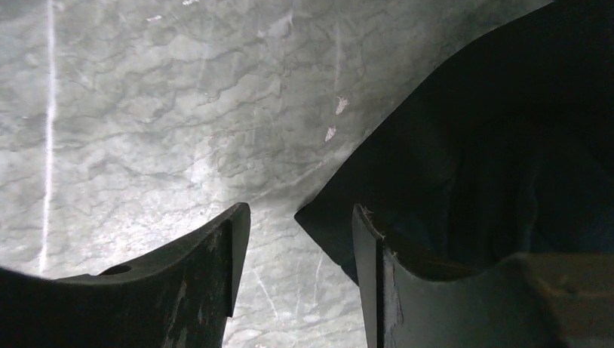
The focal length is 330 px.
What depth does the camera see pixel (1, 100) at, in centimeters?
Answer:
14.6cm
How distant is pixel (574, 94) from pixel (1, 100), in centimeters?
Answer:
26.1cm
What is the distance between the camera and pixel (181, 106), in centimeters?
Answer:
15.2cm
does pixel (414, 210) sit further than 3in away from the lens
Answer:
Yes
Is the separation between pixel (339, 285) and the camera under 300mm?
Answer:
Yes
